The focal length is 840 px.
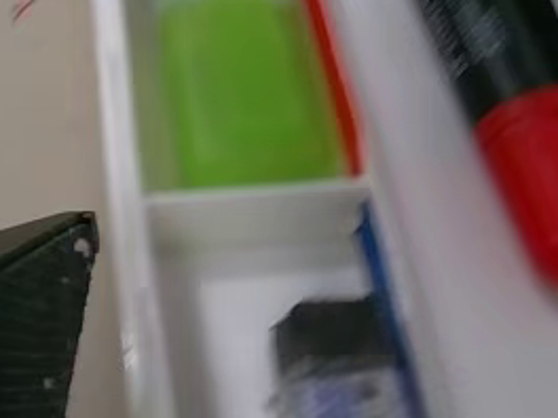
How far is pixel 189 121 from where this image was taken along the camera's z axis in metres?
0.137

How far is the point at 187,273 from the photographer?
14.0cm

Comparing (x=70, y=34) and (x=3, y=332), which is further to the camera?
(x=70, y=34)

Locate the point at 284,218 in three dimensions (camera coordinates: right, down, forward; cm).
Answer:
(0.1, 0.1, 13.6)

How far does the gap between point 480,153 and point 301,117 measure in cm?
3.7

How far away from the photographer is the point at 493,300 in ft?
0.468

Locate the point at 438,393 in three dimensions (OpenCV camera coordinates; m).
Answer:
(0.025, 0.028, 0.128)

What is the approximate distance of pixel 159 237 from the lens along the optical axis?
0.134m

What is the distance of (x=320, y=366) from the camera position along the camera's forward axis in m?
0.122

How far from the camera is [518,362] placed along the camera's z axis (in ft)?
0.452

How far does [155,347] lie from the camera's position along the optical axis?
129 millimetres

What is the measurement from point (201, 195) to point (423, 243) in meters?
0.042

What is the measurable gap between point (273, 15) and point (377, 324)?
60mm

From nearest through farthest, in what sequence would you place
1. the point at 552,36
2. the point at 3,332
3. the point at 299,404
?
the point at 3,332, the point at 299,404, the point at 552,36

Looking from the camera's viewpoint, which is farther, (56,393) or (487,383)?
(487,383)

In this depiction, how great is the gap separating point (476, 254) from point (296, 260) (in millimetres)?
32

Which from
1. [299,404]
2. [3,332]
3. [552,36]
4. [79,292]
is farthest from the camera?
[552,36]

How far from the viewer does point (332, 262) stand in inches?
5.62

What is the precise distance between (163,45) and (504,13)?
2.47 inches

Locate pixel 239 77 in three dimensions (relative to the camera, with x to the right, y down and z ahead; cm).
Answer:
(-0.7, -2.3, 14.3)

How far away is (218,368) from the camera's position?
13.4 cm
